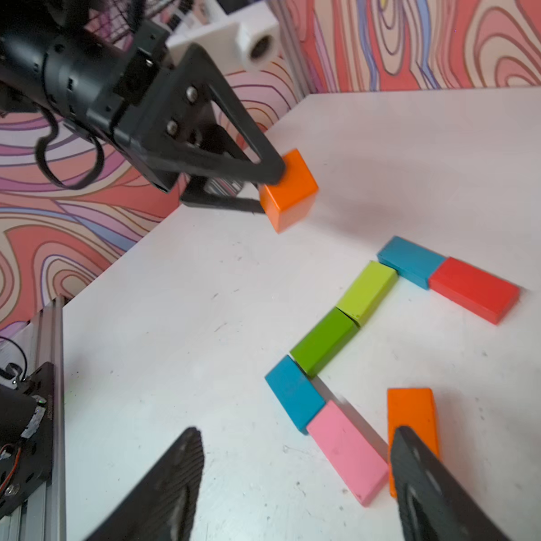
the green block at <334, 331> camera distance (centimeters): 27.8
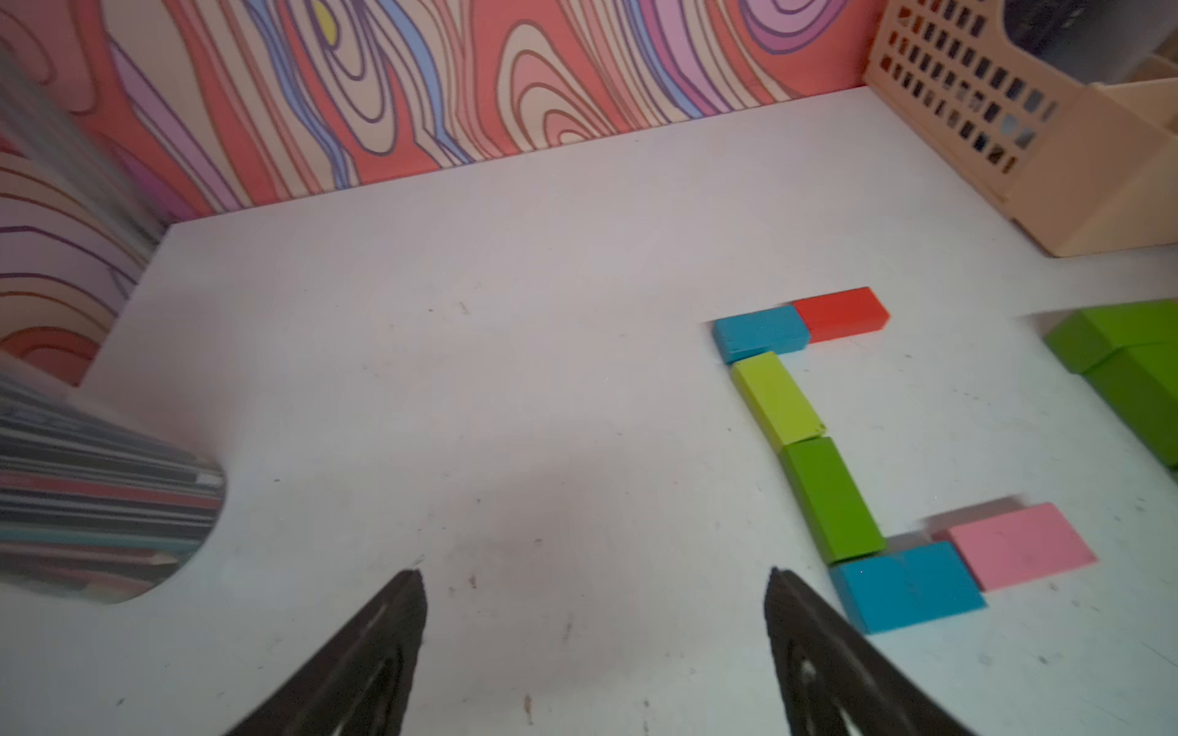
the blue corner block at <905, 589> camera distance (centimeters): 19.9
